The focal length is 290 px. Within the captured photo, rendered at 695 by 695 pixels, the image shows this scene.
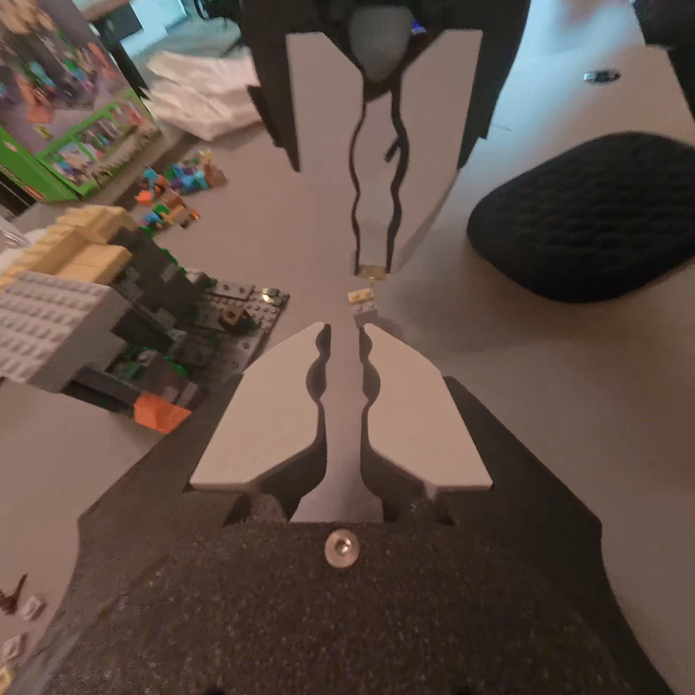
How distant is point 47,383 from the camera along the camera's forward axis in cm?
11.6

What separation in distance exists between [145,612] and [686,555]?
0.653ft

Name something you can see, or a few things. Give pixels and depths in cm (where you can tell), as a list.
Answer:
- tan plate (370, 270): 16.2 cm
- printed toy box (56, 113): 35.7 cm
- brick-built model (131, 319)
- black cushion (586, 214): 20.6 cm
- small grey brick (365, 314): 18.7 cm

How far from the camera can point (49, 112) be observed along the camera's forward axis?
1.152 ft

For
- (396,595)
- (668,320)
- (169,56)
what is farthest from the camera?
(169,56)

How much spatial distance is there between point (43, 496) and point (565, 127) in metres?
0.535

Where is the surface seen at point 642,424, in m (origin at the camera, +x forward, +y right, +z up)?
(0.152, 0.154, -0.040)

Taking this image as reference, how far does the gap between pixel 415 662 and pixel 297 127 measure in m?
0.152

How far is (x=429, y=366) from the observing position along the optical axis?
99mm

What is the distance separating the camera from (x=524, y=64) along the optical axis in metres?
0.379

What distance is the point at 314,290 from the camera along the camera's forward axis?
0.788 feet

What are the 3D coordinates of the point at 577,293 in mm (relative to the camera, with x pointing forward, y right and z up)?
(188, 148, 35)

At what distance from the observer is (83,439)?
0.671ft

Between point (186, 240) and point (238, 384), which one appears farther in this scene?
point (186, 240)

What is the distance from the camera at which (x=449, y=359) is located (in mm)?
189

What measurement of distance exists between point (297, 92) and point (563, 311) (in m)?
0.195

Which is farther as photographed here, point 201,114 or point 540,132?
point 201,114

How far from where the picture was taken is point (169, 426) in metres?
0.172
